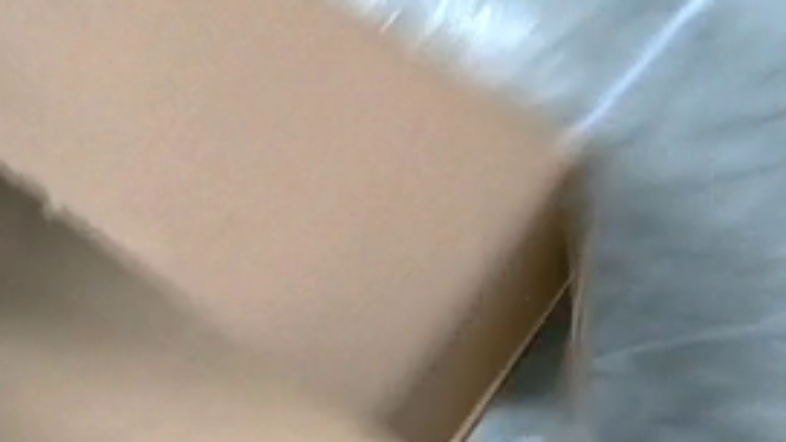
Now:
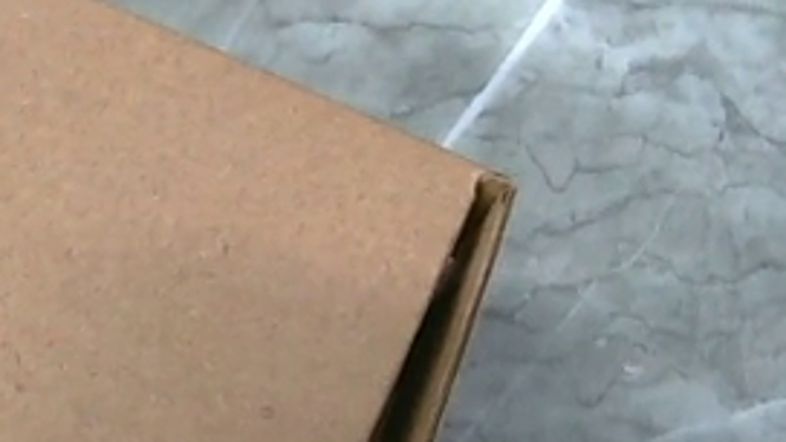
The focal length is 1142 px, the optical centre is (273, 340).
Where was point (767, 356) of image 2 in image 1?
out of view
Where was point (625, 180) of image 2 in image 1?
out of view
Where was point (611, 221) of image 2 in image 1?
out of view
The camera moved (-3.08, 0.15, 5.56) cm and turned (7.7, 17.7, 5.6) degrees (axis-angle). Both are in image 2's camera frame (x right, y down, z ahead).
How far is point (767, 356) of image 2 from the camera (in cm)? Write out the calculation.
Match in image 1: out of view, so can't triangulate
Depth: about 19.5 cm
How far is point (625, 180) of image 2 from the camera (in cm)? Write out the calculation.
Match in image 1: out of view, so can't triangulate
Depth: about 19.6 cm
